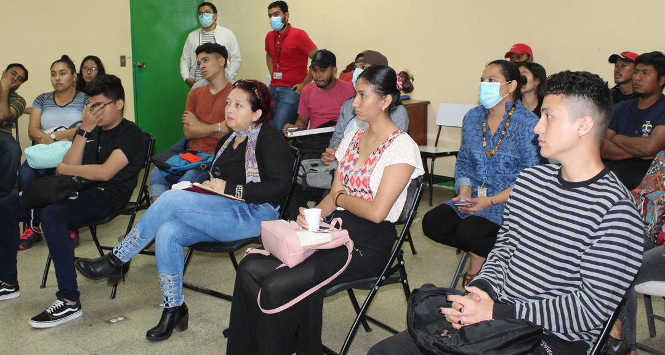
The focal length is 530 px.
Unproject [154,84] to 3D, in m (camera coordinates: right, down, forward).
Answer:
(-2.46, -1.29, 7.32)

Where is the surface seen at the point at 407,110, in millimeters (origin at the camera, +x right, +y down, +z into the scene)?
(812, -726, 5699)

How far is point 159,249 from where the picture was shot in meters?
2.65

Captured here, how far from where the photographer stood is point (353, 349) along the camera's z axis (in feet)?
8.62

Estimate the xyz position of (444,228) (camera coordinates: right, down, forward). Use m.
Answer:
(0.60, 0.27, 2.82)

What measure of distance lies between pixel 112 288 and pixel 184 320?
2.71ft

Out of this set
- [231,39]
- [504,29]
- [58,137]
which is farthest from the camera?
[231,39]

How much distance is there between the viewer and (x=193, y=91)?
436 cm

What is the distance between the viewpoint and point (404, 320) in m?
2.91

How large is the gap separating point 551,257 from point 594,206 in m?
0.20

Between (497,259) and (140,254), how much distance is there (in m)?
2.90

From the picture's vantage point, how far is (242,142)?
2.96 m

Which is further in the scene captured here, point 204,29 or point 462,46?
point 204,29

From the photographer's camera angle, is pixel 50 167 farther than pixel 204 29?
No

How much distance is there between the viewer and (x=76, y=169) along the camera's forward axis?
3146mm

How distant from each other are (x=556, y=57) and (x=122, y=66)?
541 centimetres

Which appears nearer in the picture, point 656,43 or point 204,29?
point 656,43

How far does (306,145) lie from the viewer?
4.40 meters

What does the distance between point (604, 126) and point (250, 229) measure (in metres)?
1.77

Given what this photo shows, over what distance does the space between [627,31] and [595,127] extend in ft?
12.1

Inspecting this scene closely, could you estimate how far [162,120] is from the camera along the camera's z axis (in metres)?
7.51

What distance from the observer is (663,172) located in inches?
93.7

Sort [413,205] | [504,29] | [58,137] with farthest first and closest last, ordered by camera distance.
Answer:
1. [504,29]
2. [58,137]
3. [413,205]
